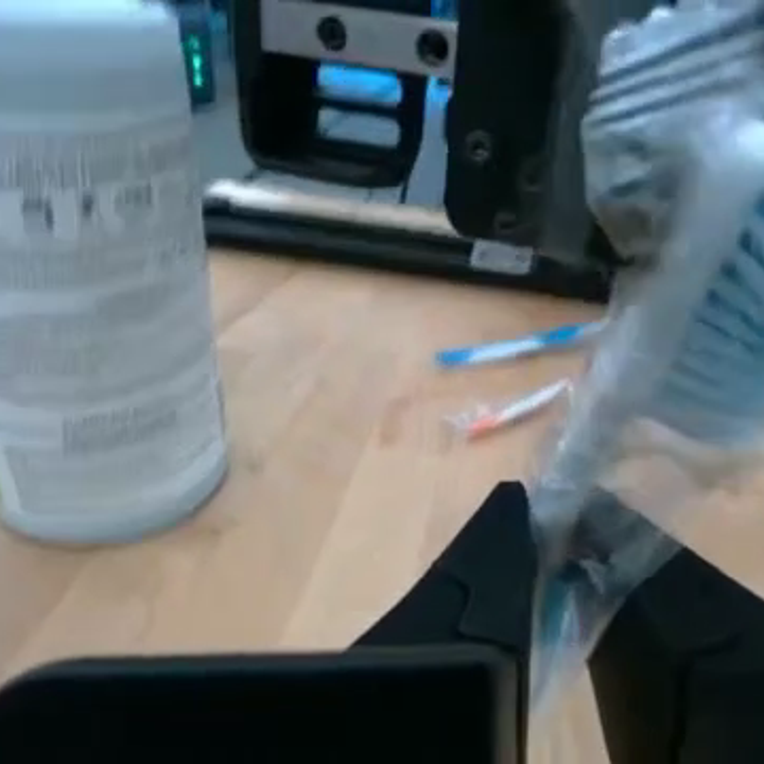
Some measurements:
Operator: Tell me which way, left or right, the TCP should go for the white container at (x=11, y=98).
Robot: That's left.
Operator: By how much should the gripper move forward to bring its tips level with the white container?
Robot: 12.8 centimeters along the approach axis.
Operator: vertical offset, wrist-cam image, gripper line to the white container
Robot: I'd say 6.8 centimeters up.
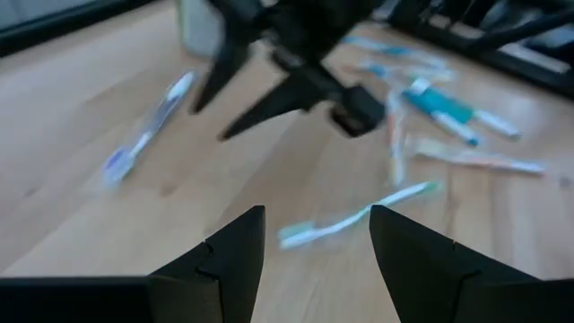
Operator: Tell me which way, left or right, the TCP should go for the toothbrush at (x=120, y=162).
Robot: That's left.
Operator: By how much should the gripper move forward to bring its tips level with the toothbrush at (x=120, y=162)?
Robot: 14.1 centimeters along the approach axis.
